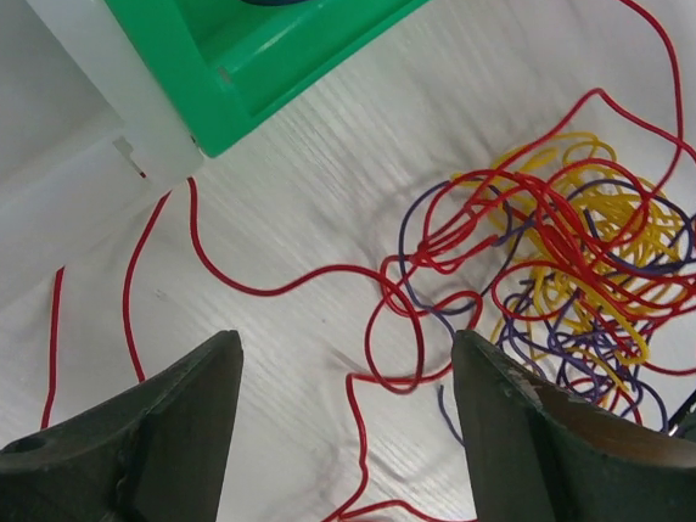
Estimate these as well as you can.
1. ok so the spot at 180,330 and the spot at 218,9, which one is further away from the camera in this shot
The spot at 180,330 lies farther out.
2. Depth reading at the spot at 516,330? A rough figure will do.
The depth is 25 cm.
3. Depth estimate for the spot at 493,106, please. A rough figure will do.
Around 21 cm.
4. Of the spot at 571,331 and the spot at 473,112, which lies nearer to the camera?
Closer: the spot at 473,112
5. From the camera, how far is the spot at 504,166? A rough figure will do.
Somewhere near 22 cm.
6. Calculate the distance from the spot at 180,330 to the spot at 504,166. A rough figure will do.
It comes to 15 cm.
